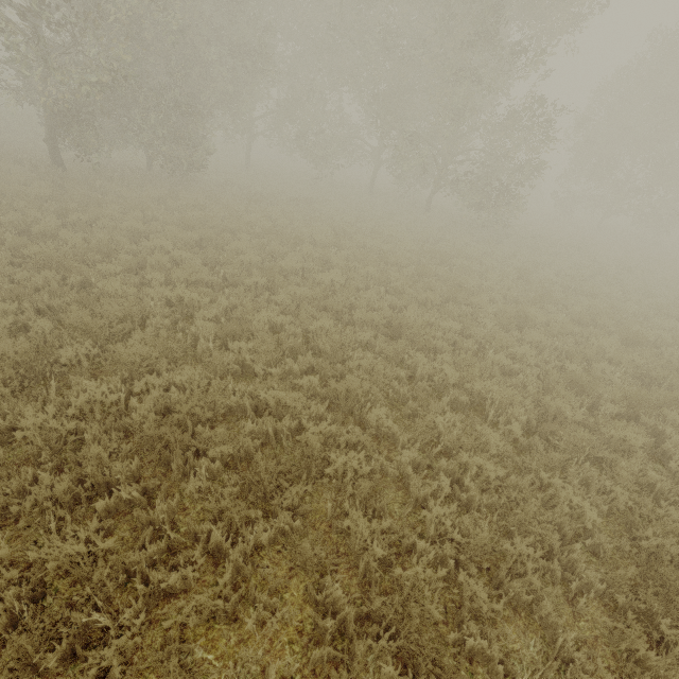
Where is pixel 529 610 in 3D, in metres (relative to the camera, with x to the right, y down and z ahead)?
(2.00, 2.84, 3.56)

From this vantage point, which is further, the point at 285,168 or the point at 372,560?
the point at 285,168

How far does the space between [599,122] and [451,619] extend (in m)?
31.9

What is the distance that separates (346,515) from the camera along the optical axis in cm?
417

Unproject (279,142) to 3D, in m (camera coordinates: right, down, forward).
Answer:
(-4.84, -15.88, 27.39)

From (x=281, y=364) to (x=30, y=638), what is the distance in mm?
4479

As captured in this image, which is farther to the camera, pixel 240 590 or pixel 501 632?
pixel 501 632

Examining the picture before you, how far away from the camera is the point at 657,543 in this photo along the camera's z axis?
4.18 meters

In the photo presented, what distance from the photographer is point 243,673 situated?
2.74 meters

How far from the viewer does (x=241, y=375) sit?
6.13 metres

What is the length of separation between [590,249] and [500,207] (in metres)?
5.83

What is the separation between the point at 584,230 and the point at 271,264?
83.4ft

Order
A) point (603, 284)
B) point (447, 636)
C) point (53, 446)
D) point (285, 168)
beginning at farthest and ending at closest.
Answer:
point (285, 168), point (603, 284), point (53, 446), point (447, 636)

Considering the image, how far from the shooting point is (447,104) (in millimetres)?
14727

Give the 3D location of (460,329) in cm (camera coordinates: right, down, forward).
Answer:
(306, -25, 855)

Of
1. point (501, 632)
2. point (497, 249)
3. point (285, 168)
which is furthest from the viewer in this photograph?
point (285, 168)

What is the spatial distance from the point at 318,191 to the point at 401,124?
6204 millimetres

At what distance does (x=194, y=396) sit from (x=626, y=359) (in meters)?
9.17

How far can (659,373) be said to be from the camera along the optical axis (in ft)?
24.4

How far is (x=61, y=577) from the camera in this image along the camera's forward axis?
3.22 meters

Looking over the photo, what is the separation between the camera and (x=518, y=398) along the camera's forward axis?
5.82 metres

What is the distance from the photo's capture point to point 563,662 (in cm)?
324

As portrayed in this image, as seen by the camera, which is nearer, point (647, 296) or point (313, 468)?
point (313, 468)
